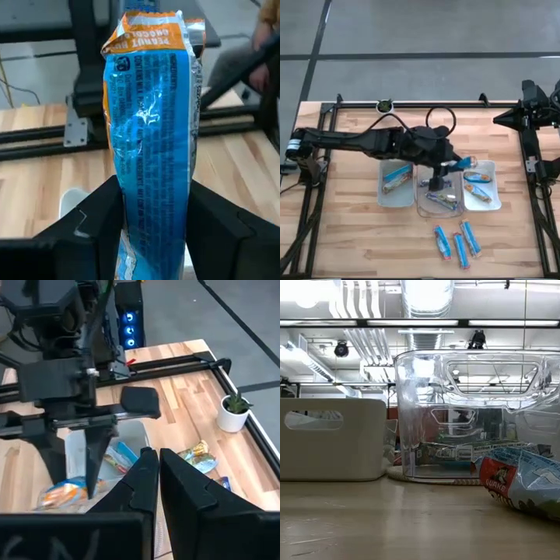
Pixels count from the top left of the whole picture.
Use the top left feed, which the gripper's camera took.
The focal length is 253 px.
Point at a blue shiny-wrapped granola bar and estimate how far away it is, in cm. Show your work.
Position in the image: (150, 132)
Edge pixels: (110, 141), (196, 138)
Size in the image = √((196 - 110)² + (141 - 138)²) = 86 px
Physical size ≈ 2.8 cm
Distance = focal length · physical size / size in the image = 253 · 2.8 / 86 = 8.2 cm
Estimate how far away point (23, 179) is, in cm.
50.6
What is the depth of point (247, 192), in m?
0.460
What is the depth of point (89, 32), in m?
0.411
